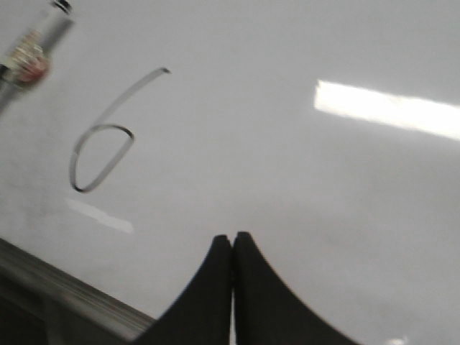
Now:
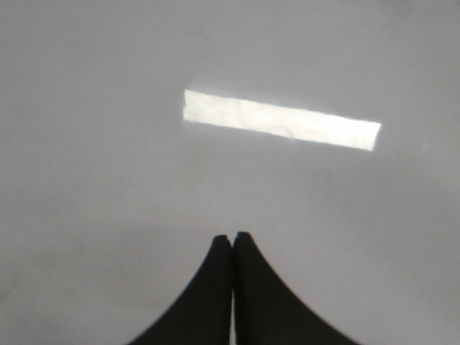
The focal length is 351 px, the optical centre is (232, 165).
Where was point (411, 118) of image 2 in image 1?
out of view
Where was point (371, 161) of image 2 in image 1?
out of view
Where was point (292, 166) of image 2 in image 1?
out of view
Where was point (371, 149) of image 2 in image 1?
out of view
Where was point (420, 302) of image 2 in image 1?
out of view
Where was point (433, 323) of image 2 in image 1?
out of view
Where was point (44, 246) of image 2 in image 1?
hidden
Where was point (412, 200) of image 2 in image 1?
out of view
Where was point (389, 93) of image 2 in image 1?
out of view
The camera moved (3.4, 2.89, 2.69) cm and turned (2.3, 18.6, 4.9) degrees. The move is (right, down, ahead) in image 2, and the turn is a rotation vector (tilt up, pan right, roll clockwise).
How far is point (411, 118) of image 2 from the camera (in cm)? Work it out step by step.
Match in image 1: out of view, so can't triangulate
Depth by eye ≈ 21.9 cm
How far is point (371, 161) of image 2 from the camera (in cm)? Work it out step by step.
Match in image 1: out of view, so can't triangulate
Depth by eye ≈ 21.1 cm
